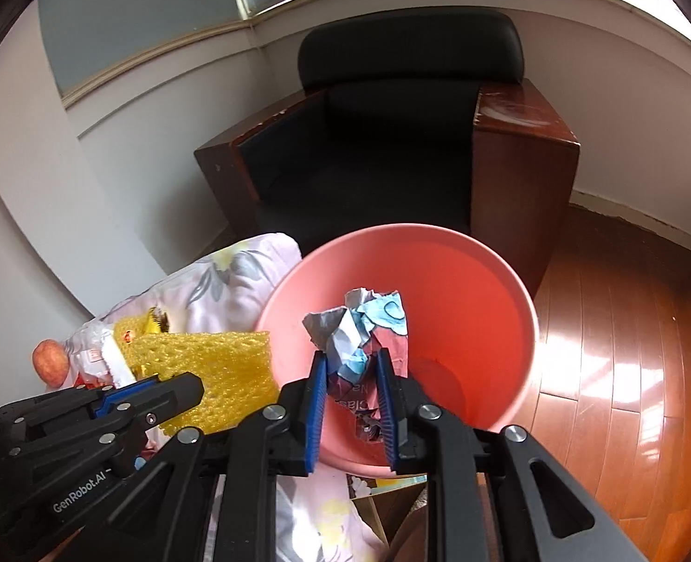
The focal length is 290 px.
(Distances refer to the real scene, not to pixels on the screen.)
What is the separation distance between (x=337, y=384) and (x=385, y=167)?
0.689 meters

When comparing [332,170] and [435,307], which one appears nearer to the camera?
[435,307]

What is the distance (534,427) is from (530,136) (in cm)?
61.0

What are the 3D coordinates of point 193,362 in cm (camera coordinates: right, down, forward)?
(-8.3, 4.4, 13.5)

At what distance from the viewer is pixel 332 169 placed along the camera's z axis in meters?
0.755

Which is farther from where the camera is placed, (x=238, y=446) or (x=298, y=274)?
(x=298, y=274)

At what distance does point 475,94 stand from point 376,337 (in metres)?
0.858

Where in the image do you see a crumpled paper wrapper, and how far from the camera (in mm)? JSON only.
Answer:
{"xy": [359, 332], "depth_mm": 117}

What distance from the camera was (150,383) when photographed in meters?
0.113

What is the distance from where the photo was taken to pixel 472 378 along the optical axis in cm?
31.8

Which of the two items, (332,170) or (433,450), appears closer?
(433,450)

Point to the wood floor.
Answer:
[628, 350]

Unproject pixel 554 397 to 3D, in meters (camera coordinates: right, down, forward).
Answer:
(0.517, 0.288, 0.523)

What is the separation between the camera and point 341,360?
11.0 cm

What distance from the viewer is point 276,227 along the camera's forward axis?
68.9 cm

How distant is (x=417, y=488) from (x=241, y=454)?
0.604 metres

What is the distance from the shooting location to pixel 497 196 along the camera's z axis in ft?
1.376

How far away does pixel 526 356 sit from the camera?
6.41 inches

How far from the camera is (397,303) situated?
0.129 m
